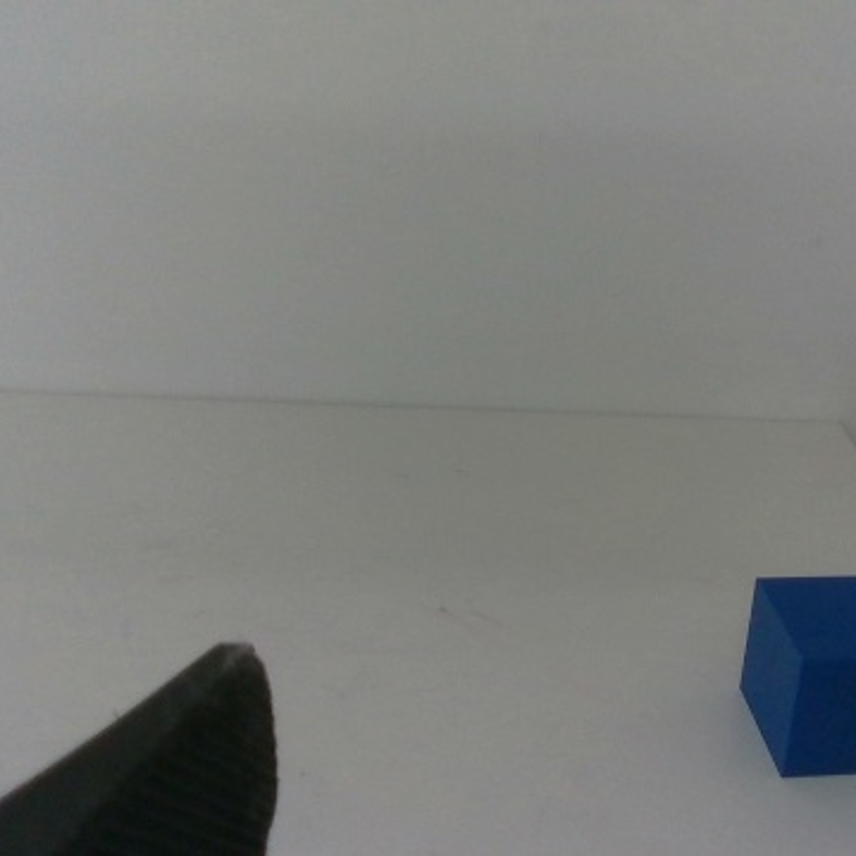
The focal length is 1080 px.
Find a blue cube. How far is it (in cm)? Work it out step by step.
Position in the image: (842, 652)
Opposite edges: (841, 578), (841, 773)
Apparent size = 773 − 578 = 195 px
Real size ≈ 6.8 cm
Distance from the camera = focal length × real size / apparent size = 1080 × 6.8 / 195 = 37.7 cm
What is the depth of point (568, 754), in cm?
38.3
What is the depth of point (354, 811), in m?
0.352
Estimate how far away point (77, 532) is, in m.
0.507
